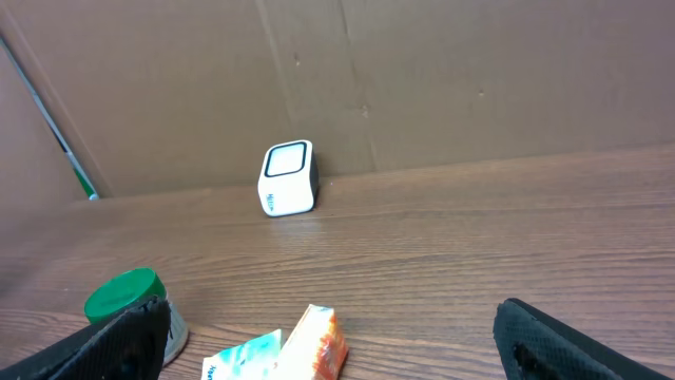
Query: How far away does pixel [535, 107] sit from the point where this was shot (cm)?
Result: 53.3
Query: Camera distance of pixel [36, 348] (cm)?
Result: 41.4
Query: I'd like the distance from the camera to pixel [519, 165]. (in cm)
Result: 55.4
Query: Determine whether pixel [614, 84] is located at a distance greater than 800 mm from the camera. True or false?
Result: false
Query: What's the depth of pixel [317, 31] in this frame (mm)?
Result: 576
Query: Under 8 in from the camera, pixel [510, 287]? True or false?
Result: false
